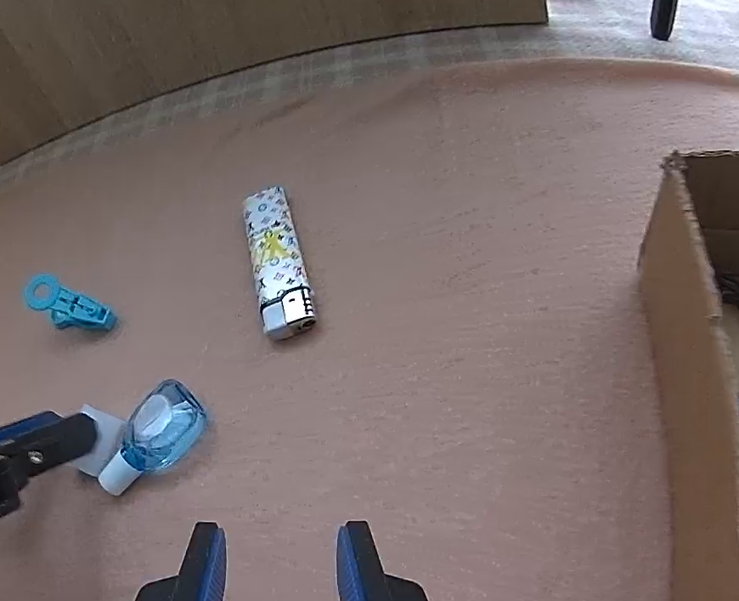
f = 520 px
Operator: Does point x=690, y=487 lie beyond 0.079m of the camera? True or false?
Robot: true
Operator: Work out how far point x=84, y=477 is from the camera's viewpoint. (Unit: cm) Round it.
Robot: Roughly 21cm from the viewpoint.
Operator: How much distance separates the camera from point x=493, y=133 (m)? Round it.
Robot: 0.26m.
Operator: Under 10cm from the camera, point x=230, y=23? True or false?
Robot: false
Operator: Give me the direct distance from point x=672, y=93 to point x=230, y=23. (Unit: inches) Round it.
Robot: I get 11in.
